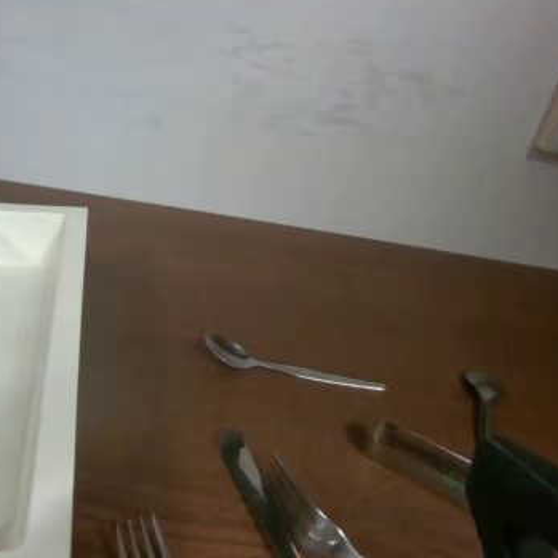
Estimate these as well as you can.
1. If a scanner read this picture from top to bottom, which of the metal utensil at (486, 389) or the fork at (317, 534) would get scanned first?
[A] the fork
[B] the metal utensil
[B]
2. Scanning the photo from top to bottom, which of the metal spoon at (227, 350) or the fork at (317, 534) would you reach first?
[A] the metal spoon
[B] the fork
[A]
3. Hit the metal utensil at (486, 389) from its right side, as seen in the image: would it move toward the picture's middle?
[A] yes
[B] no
[A]
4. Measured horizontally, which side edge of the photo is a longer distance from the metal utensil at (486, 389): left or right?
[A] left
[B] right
[A]
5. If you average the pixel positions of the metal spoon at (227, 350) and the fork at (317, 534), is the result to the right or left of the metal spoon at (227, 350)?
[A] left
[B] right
[B]
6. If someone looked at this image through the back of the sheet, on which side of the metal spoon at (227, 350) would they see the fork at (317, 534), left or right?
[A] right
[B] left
[B]
